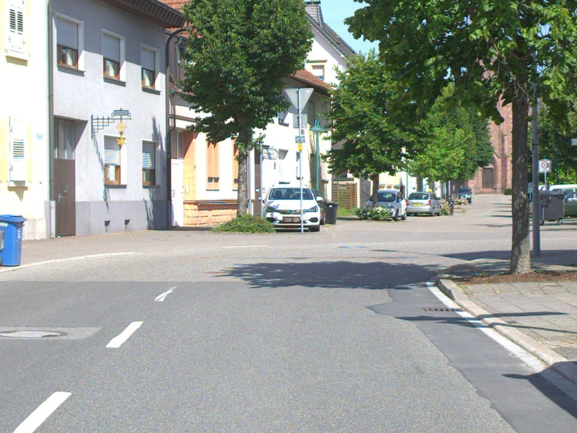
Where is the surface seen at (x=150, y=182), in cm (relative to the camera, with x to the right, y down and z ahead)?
(-423, -102, 4643)

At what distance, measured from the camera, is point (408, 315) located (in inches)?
699

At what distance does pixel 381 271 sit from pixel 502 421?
650 inches

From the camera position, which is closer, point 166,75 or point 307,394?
point 307,394

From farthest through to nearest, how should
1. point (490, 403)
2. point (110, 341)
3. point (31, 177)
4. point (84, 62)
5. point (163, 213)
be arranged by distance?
point (163, 213) → point (84, 62) → point (31, 177) → point (110, 341) → point (490, 403)

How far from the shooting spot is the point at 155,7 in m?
44.9

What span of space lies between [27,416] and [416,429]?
2.56 m

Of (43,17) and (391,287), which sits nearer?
(391,287)

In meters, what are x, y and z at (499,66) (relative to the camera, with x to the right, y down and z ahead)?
(2.92, -2.06, 20.93)

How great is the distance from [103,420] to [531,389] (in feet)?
11.2

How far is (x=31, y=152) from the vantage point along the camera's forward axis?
36.4 m

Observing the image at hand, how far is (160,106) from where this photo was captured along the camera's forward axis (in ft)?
156

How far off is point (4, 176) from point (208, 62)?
1132 centimetres

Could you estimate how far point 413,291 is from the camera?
70.8ft

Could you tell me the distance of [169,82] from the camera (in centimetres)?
4930

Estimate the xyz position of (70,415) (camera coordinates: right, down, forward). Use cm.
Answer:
(-145, 131, 1001)

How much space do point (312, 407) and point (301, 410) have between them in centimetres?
14

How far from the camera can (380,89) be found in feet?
246

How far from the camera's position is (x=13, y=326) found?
1667 centimetres

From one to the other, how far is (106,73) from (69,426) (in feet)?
108

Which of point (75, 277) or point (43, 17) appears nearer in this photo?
point (75, 277)

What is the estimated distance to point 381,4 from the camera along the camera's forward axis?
74.4 ft

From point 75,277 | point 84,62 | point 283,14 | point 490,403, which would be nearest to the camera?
point 490,403
